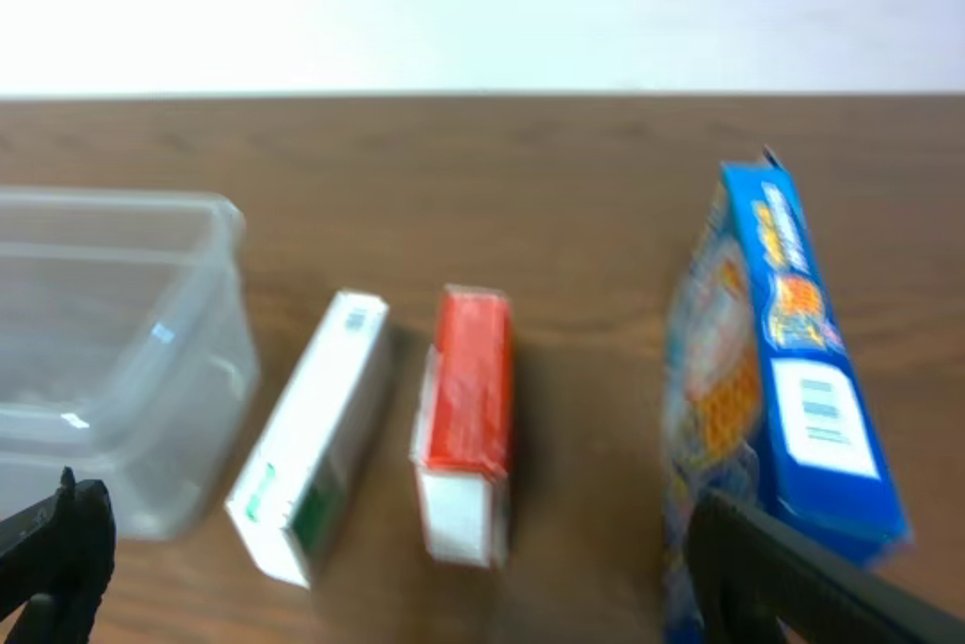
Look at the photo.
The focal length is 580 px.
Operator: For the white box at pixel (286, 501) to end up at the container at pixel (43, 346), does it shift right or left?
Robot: Left.
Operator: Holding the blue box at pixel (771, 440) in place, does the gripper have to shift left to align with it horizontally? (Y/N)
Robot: N.
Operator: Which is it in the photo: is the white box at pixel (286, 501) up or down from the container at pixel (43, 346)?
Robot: Down.
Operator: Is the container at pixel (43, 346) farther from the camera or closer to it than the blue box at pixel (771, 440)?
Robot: Farther.
